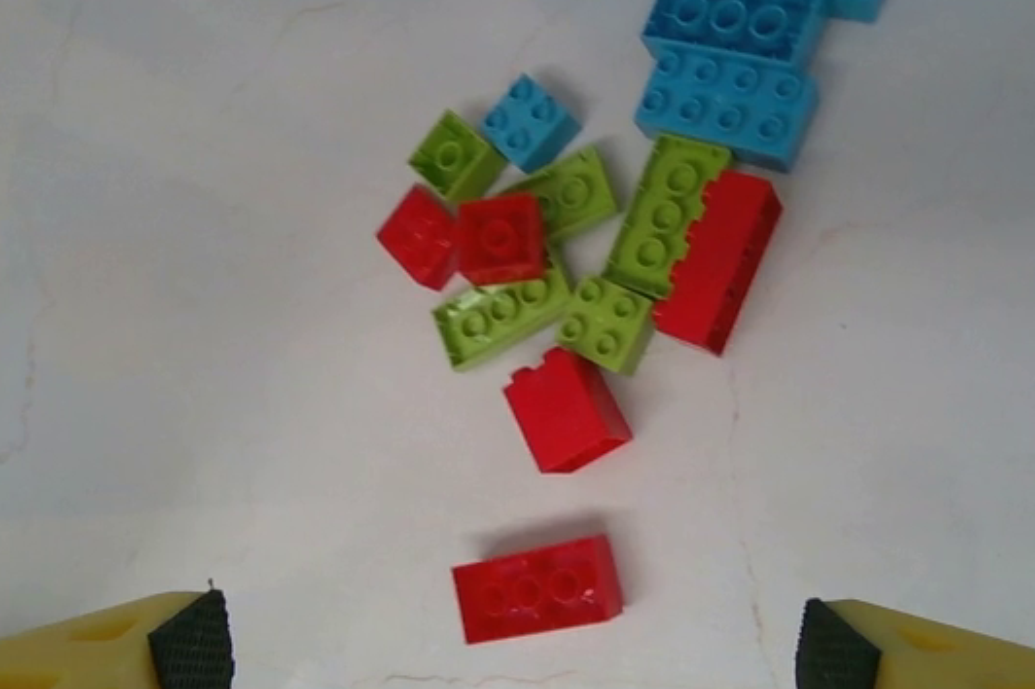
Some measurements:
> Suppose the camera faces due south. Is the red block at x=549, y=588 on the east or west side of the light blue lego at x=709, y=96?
east
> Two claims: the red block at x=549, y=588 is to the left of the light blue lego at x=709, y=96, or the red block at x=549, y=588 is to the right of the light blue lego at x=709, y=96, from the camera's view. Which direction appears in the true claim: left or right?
left
